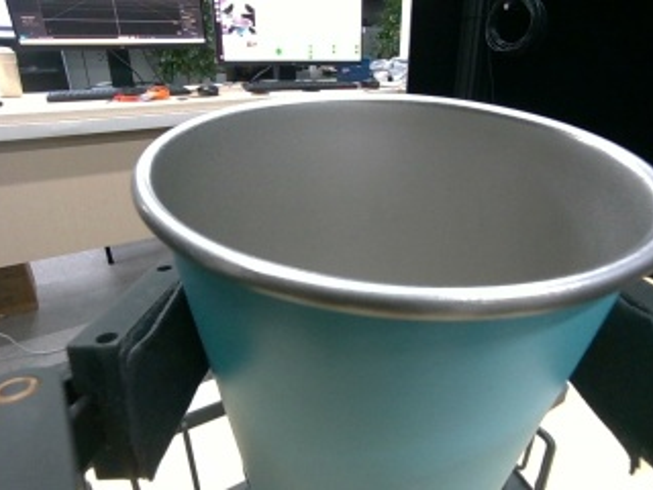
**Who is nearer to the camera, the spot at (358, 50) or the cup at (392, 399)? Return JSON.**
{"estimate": "cup at (392, 399)"}

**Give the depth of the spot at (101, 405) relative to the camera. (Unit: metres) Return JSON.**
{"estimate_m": 0.068}

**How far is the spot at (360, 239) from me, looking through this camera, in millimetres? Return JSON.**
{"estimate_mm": 135}

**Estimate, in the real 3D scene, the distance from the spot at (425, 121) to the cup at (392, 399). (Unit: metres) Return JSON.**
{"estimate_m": 0.084}

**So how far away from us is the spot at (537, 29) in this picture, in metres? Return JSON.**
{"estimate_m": 1.167}

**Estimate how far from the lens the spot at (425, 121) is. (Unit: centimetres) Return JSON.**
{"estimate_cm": 11.7}

